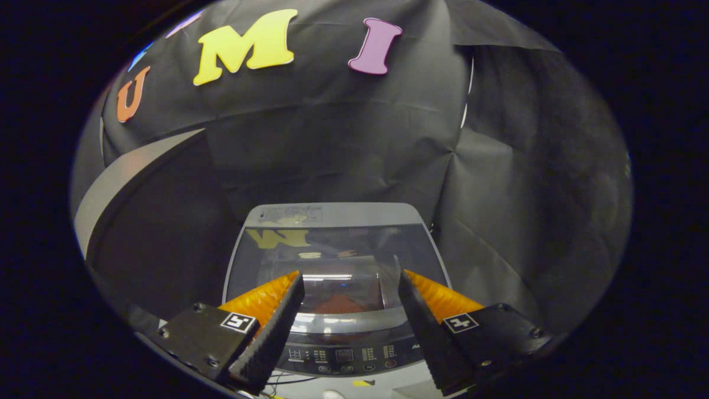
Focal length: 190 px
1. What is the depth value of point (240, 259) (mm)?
274 mm, roughly.
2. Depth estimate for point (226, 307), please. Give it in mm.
Roughly 72 mm.
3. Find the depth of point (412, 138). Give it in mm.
About 647 mm from the camera.
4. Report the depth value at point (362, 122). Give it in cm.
Maybe 63.5 cm.
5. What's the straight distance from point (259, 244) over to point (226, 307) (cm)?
25.6 cm
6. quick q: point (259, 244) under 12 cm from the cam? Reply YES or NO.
NO
